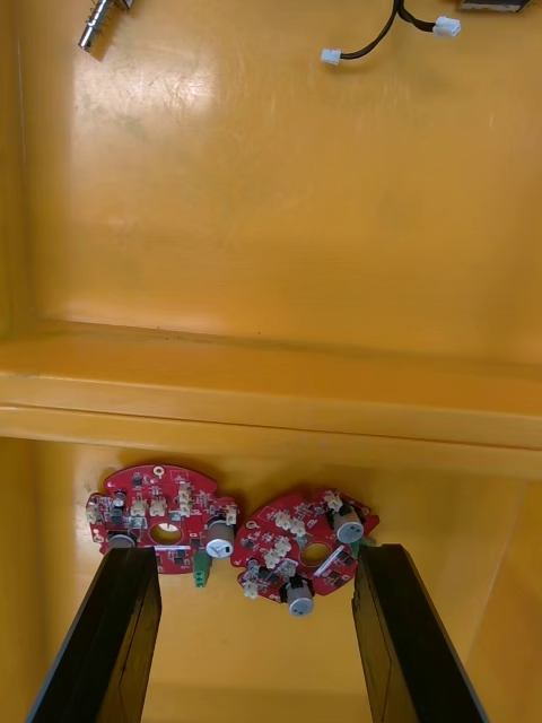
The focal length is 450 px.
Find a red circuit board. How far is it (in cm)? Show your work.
Position in the image: (175, 513)
Endpoints: (92, 494), (206, 531)
Size in the image = √((206 - 92)² + (531 - 494)²) = 120 px
True size ≈ 7.1 cm
Depth = focal length · true size / size in the image = 450 · 7.1 / 120 = 26.6 cm
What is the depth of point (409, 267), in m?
0.233
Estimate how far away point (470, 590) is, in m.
0.298
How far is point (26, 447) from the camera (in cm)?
25.3
